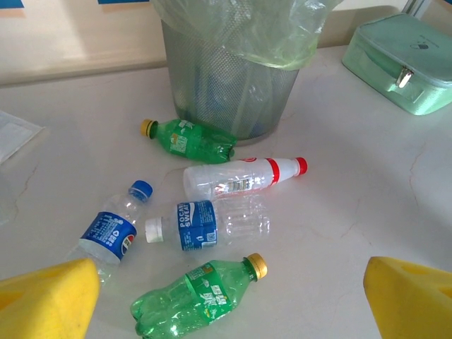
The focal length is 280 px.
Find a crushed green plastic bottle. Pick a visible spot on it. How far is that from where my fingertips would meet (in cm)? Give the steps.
Where the fingertips would meet: pixel (231, 272), depth ≈ 9.4 cm
Crushed green plastic bottle: pixel (191, 138), depth ≈ 43.9 cm
Forward = object depth − fingertip depth = 43.9 − 9.4 = 34.5 cm
Right of the fingertips ≈ -5.6 cm
Down from the fingertips ≈ -8.4 cm
Distance = √(forward² + right² + down²) = √(34.5² + (-5.6)² + (-8.4)²) = 35.9 cm
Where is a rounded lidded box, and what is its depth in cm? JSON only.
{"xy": [402, 63], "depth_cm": 57.6}
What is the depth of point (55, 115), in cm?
51.4
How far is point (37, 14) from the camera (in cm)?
50.2
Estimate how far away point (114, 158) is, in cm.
46.7
